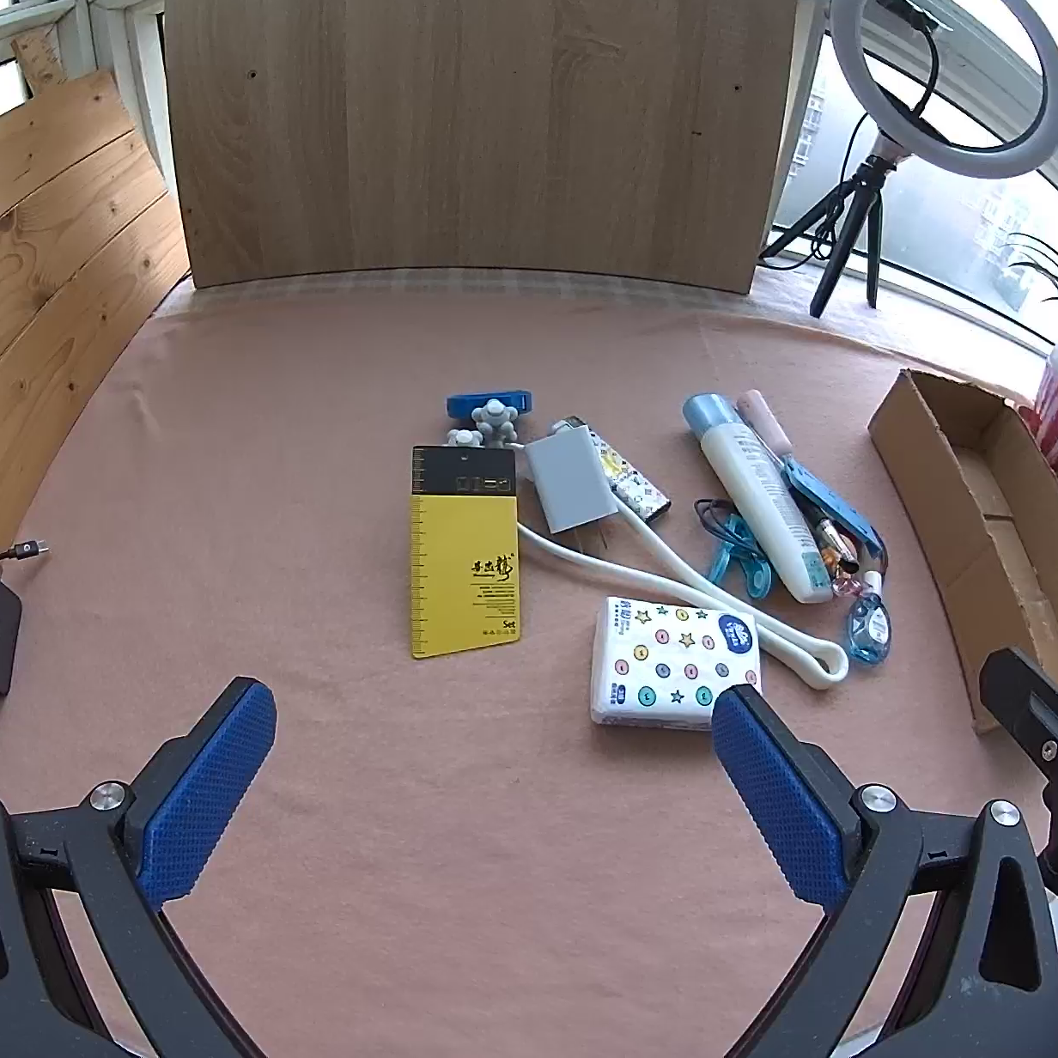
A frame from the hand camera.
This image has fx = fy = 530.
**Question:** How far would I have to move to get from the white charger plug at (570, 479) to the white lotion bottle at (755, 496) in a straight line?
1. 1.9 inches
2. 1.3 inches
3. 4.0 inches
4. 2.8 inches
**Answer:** 3

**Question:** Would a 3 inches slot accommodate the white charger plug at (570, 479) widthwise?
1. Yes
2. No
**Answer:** 1

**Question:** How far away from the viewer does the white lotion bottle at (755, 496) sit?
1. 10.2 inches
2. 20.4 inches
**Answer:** 1

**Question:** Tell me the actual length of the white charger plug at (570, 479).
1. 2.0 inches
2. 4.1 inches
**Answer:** 1

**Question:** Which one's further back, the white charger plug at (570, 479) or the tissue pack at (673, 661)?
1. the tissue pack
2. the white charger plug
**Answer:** 2

